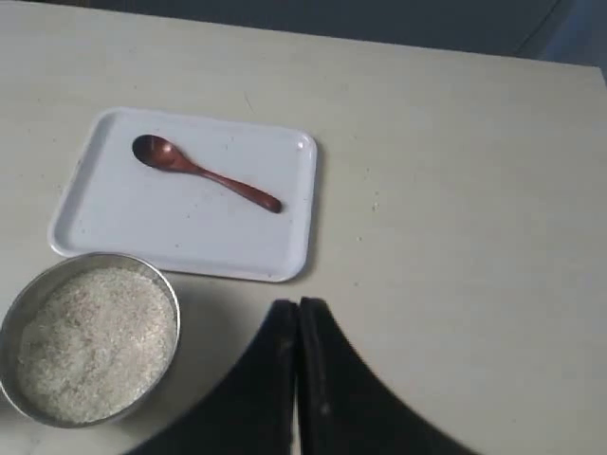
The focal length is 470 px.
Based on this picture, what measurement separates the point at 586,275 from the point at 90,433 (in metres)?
0.499

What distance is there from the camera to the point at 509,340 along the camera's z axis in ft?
1.491

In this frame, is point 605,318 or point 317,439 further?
point 605,318

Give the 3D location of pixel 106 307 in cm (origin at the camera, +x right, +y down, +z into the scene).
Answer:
(-16.7, 8.6, 40.3)

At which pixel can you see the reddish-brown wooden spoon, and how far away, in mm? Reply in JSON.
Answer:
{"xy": [204, 174], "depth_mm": 517}

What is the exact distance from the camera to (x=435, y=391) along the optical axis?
1.396ft

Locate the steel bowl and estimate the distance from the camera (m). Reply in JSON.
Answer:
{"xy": [15, 304], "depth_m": 0.374}

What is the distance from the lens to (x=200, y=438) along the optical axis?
0.062 metres

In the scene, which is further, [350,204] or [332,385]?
[350,204]

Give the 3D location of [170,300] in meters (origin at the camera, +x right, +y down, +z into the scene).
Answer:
(-0.111, 0.078, 0.394)

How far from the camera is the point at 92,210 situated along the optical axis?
490 millimetres

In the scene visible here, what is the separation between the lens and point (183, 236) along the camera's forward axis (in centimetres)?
48.3

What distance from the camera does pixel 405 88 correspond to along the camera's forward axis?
62.0 centimetres

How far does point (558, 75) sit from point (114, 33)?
0.610 meters

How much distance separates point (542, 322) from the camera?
0.466 meters

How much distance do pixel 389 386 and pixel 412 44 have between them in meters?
0.794

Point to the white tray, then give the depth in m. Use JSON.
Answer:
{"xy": [105, 228], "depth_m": 0.481}

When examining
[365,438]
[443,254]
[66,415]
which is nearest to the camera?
[365,438]

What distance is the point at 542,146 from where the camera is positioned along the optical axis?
0.587 m

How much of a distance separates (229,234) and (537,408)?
1.087 feet
